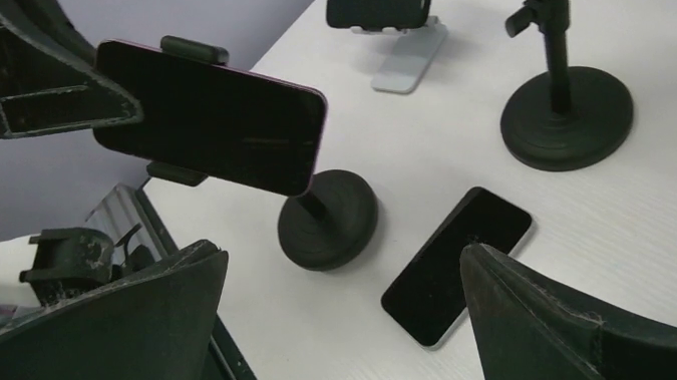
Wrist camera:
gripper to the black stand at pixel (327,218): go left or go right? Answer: Left.
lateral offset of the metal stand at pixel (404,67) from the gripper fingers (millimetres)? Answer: 70 mm right.
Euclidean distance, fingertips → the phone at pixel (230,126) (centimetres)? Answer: ~14.8 cm.
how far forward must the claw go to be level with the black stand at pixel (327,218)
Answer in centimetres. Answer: ~18.2 cm.
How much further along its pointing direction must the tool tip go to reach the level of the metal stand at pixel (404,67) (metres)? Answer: ~0.390 m.
